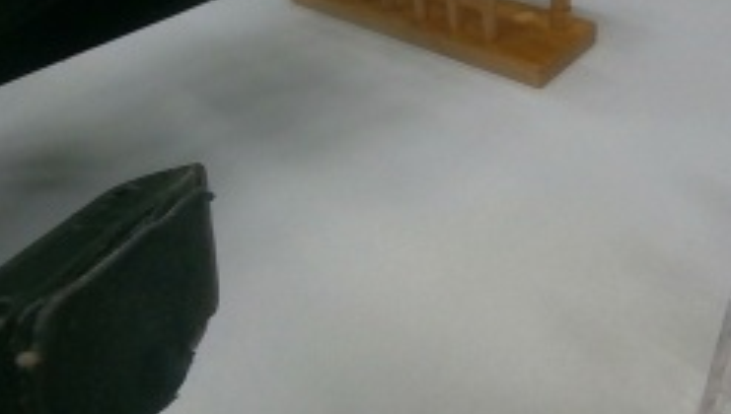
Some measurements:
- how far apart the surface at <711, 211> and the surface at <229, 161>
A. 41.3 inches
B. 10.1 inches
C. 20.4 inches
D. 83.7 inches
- B
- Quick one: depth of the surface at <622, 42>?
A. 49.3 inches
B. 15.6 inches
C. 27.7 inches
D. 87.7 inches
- B
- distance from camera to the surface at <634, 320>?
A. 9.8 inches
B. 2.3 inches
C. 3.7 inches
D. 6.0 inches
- A
